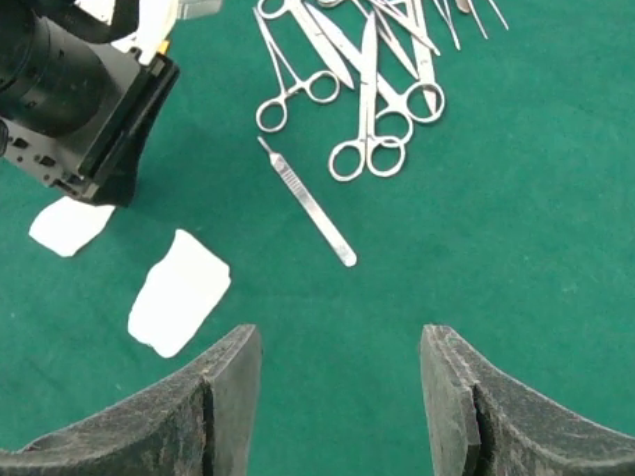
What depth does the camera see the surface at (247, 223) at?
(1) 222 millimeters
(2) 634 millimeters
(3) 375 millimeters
3
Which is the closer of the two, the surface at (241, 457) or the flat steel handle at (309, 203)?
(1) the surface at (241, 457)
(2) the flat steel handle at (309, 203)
1
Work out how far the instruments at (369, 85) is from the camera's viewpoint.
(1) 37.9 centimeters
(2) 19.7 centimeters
1
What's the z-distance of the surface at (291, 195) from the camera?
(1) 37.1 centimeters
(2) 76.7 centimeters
1
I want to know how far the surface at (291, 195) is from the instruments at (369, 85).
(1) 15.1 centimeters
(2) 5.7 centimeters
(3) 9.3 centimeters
3
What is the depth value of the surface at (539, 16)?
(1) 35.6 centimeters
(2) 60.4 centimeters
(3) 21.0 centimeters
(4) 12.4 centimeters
1
